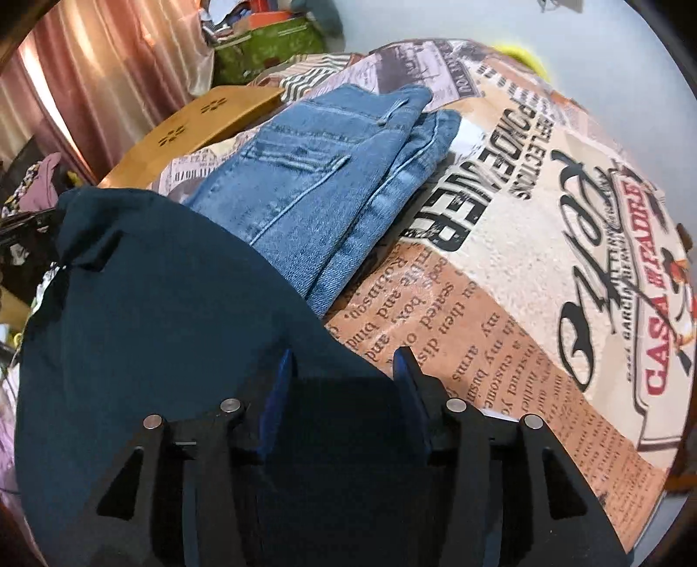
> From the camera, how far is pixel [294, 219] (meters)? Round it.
Its depth is about 0.15 meters.
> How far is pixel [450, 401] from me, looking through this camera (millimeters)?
About 73 millimeters from the camera.
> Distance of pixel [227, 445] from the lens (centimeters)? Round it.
6 centimeters, roughly.
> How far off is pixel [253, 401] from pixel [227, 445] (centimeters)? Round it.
They're about 2 centimeters apart.
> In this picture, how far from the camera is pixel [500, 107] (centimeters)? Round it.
Estimated at 25 centimeters.
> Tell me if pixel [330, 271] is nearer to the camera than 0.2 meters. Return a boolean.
True
